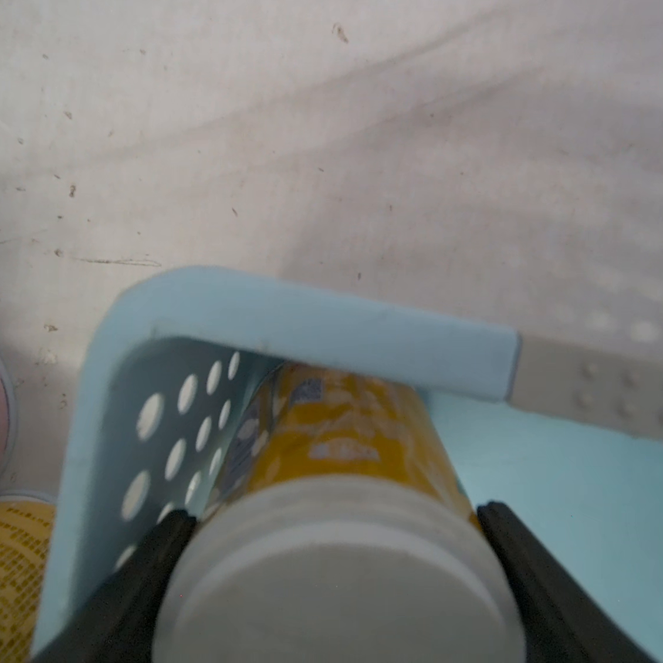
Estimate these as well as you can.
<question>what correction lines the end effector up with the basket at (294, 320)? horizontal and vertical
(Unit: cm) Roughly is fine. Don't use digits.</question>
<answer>one centimetre to the left, six centimetres up</answer>
